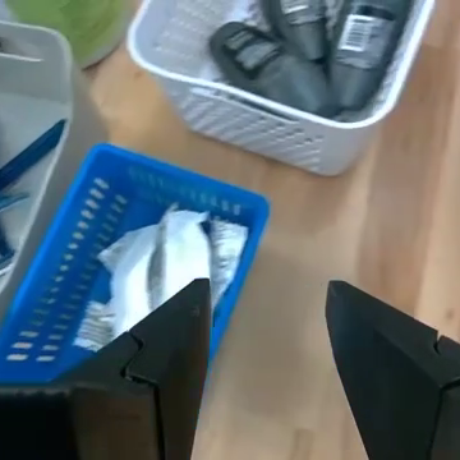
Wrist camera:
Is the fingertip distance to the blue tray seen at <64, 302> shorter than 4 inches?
no
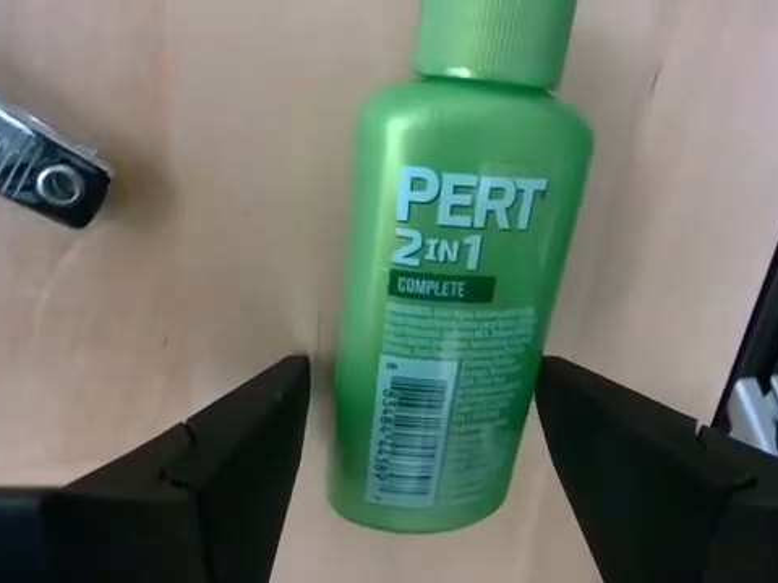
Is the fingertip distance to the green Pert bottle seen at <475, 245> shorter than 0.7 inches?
no
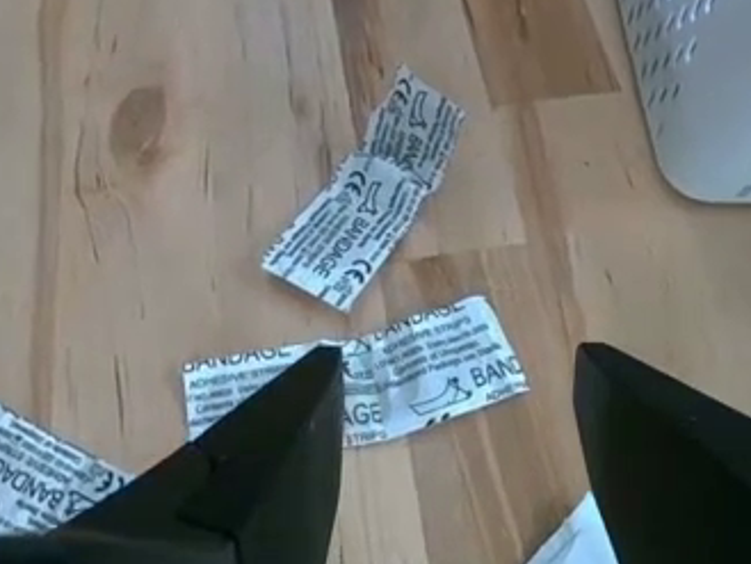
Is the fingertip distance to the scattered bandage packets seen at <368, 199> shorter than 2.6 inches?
no
